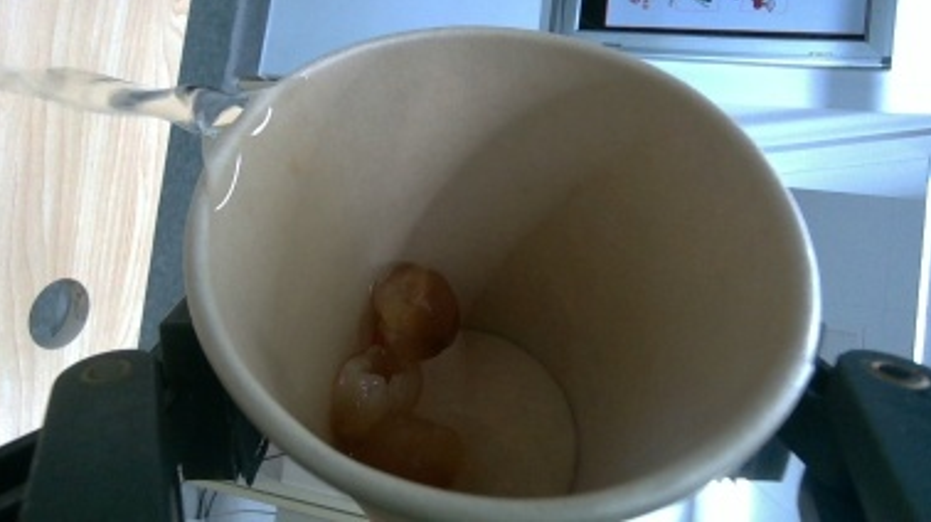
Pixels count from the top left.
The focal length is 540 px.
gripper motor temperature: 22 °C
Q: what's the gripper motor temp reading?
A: 22 °C
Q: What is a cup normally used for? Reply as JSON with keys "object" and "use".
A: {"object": "cup", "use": "holding drinks or small portions of food"}
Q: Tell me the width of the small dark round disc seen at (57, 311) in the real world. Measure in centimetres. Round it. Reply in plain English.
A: The real-world width of the small dark round disc seen at (57, 311) is close to 4 centimetres.
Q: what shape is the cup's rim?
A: The rim is round, showing as a wide oval from this angle.
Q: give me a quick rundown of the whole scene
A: A pale cup sits between two dark gripper fingers, with a few glossy brownish-orange lumps at the bottom. A clear stream of liquid comes in over the rim from the left. Behind it there's a light wood-grain surface on the left and part of a framed screen or panel at the top right.
